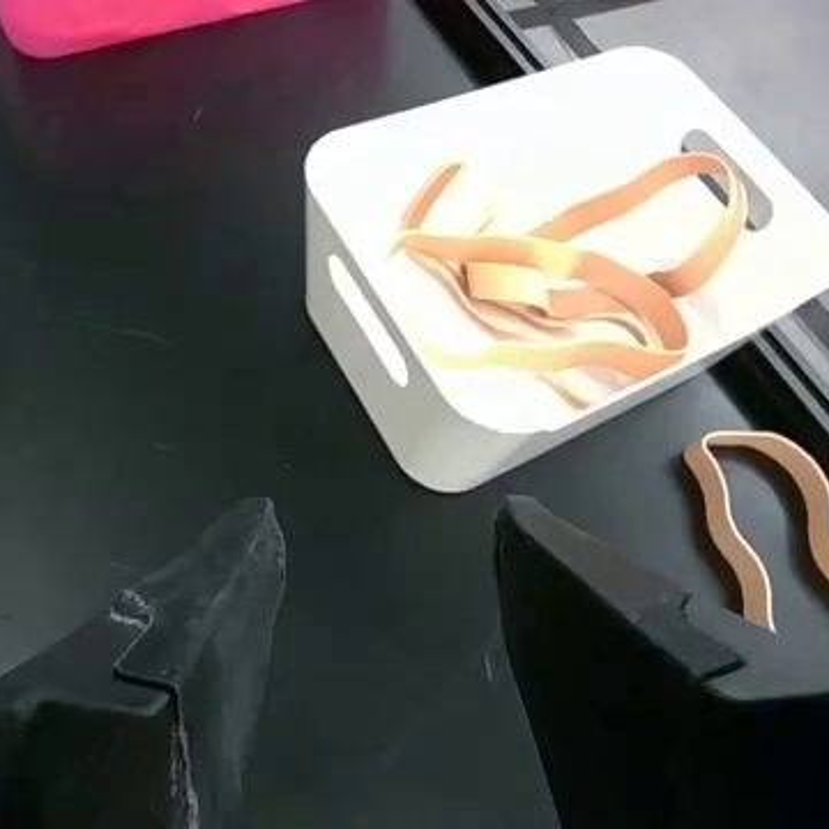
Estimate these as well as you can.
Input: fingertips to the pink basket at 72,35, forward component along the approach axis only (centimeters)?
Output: In the gripper's forward direction, the gap from the tips to the pink basket at 72,35 measures 34.0 cm.
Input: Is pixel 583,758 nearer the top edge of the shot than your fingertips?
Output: No.
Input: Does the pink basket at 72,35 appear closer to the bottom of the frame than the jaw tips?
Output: No.
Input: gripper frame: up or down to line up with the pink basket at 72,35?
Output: In gripper coordinates, pointing straight at the pink basket at 72,35 requires the gripper to move up.
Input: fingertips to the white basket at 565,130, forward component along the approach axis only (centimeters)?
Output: In the gripper's forward direction, the gap from the tips to the white basket at 565,130 measures 27.0 cm.
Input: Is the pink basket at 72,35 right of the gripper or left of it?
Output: Horizontally, the pink basket at 72,35 is offset from the gripper to the left.
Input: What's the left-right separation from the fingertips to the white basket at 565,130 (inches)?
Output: The lateral shift required before the jaws line up with the white basket at 565,130 is 3.9 in to the right.
